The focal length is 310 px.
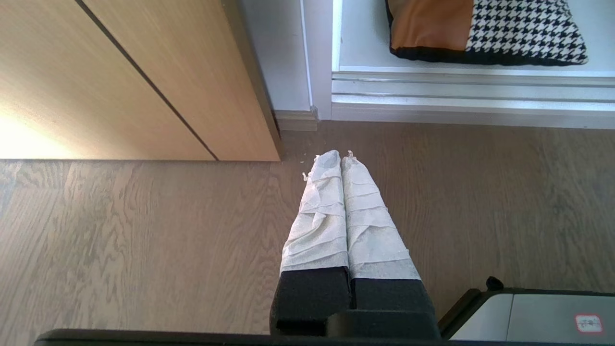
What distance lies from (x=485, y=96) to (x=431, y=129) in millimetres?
140

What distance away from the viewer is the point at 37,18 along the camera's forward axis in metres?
0.36

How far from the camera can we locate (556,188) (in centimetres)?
74.6

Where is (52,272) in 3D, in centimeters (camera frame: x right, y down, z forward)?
(-59.5, 21.8, 71.8)

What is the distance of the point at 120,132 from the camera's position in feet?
2.10

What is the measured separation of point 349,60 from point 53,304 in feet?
2.95

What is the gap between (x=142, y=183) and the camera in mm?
775

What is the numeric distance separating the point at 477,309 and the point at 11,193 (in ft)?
3.49

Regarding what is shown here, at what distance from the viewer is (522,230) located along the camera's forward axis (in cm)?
71.7

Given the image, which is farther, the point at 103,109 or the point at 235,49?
the point at 103,109

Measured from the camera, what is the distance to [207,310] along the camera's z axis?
67.2 centimetres

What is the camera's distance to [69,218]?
756 millimetres

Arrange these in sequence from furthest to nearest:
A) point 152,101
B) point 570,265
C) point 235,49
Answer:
point 570,265, point 152,101, point 235,49

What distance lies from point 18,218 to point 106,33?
26.28 inches

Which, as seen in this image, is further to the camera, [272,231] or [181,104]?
[272,231]

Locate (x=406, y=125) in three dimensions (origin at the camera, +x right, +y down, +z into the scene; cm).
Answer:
(25.2, -13.8, 81.7)

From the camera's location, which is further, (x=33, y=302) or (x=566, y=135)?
(x=566, y=135)

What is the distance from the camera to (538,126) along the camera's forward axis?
79.8 cm

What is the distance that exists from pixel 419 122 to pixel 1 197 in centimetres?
108.5

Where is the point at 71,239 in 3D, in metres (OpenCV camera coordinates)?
(-0.567, 0.147, 0.740)

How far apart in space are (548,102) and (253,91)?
70.3cm

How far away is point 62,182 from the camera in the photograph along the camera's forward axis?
78.7 centimetres

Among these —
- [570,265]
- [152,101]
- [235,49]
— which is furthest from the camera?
[570,265]
